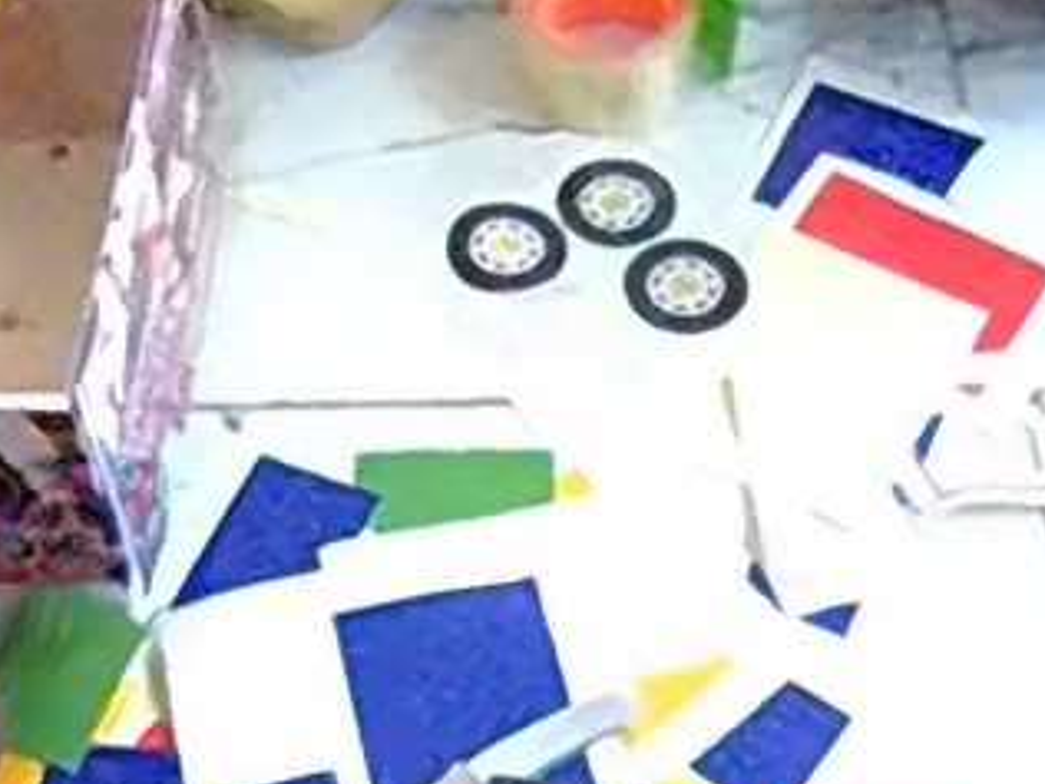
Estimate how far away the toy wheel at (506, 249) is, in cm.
90.0
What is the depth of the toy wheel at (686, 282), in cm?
88.8
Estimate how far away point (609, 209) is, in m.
0.915
